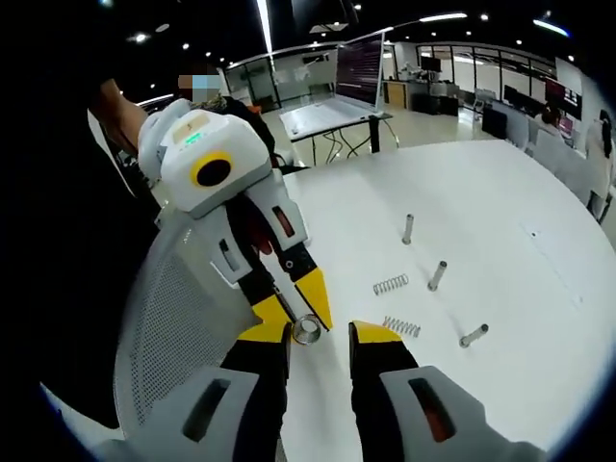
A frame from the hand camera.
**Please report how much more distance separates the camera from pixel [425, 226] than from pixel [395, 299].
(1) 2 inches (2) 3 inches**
2

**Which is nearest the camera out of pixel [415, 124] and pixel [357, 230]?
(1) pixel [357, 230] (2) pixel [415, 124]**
1

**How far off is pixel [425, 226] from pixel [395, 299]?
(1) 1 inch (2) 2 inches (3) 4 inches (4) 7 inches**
4

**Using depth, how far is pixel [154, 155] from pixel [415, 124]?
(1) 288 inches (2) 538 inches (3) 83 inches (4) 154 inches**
4

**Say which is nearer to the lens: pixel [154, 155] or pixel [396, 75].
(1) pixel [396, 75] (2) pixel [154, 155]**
2

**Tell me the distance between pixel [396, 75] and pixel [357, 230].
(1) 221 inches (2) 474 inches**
1

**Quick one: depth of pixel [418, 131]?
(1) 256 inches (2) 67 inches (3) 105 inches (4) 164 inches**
3

